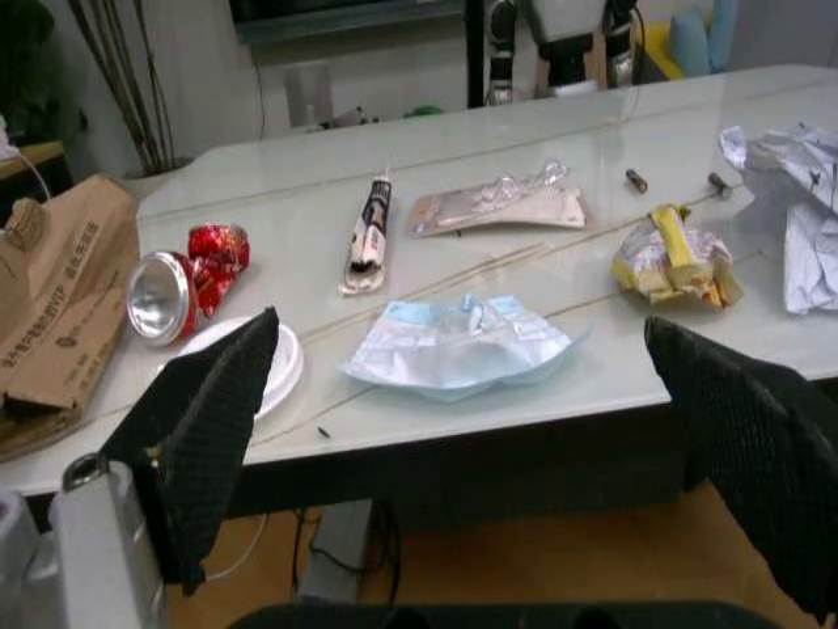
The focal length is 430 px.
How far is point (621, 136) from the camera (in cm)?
65.3
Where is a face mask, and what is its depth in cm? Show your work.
Location: (443, 353)
Edge pixels: (354, 356), (570, 340)
Span in pixels = √((570 - 354)² + (356 - 340)²) = 217 px
Real span ≈ 14.3 cm
Distance = focal length · real span / span in pixels = 430 · 14.3 / 217 = 28.3 cm
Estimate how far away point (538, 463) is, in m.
0.257
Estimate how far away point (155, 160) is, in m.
2.290
